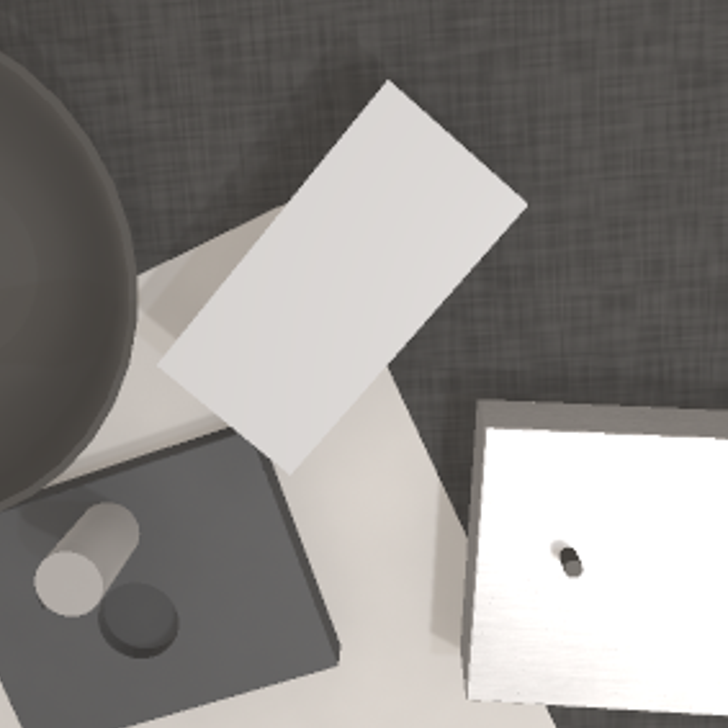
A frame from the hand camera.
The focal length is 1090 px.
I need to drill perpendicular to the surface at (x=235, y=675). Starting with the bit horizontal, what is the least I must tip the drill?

Around 90 deg.

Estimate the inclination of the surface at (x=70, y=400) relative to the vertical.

Around 36 deg.

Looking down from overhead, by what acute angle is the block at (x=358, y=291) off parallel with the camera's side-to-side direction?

Around 50 deg.

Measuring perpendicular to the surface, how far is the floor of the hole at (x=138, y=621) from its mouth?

Around 0.9 centimeters.

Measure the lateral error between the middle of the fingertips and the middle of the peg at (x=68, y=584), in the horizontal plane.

Around 10.6 centimeters.

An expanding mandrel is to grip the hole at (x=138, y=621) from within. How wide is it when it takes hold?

Around 3.2 centimeters.

